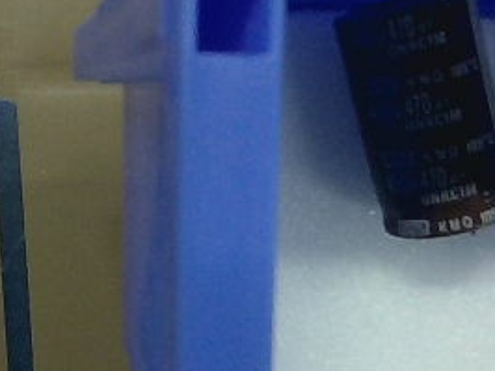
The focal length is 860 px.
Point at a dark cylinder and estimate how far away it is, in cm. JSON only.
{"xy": [427, 112], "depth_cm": 22.1}
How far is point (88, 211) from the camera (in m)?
0.333
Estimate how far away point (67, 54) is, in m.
0.325
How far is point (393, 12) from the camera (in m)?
0.217
